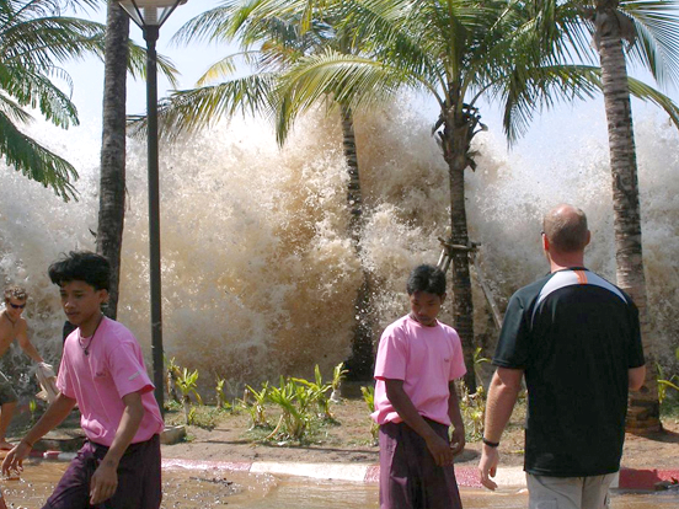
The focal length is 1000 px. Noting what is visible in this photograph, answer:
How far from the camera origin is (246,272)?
16641mm

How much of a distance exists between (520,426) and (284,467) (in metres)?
3.06

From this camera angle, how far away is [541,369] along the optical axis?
12.9 feet

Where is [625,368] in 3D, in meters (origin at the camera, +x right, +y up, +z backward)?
(1.13, -0.45, -3.99)

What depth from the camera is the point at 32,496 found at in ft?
27.1

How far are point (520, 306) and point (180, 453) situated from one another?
23.5 ft

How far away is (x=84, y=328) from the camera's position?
4262mm

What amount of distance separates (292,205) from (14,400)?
8114 mm

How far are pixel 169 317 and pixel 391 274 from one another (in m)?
3.67

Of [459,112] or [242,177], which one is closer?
[459,112]

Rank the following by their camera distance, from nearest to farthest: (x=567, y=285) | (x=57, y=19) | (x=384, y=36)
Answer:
(x=567, y=285), (x=384, y=36), (x=57, y=19)

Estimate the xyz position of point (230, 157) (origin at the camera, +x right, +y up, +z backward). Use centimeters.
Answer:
(-192, 171, -1755)

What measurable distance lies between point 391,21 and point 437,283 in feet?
27.3

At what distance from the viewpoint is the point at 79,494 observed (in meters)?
4.20

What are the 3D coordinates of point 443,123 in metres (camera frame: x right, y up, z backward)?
(1.34, 1.69, -12.90)

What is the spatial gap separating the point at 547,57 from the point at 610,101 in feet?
5.23

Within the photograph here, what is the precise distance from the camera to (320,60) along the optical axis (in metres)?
13.3

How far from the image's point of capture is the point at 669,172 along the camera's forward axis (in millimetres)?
16144

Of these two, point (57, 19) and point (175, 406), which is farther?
point (57, 19)

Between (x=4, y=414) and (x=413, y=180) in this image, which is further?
(x=413, y=180)

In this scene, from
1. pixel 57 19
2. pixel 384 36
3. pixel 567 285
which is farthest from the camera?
pixel 57 19

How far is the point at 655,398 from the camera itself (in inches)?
412

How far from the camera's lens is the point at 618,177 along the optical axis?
10644 mm
